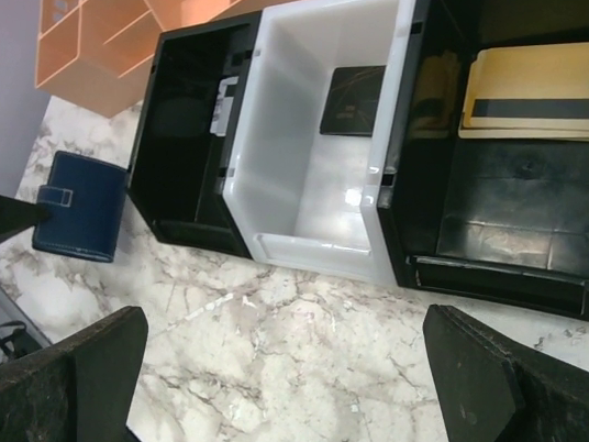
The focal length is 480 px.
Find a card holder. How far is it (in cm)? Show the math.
Location: (82, 194)
Opposite edges: (70, 257), (89, 157)
Size in pixels = √((89 - 70)² + (257 - 157)²) = 102 px
Real size ≈ 10.3 cm
Distance from the camera = focal length × real size / size in pixels = 480 × 10.3 / 102 = 48.5 cm
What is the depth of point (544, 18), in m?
0.274
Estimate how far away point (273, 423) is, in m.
0.377
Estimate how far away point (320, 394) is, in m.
0.357
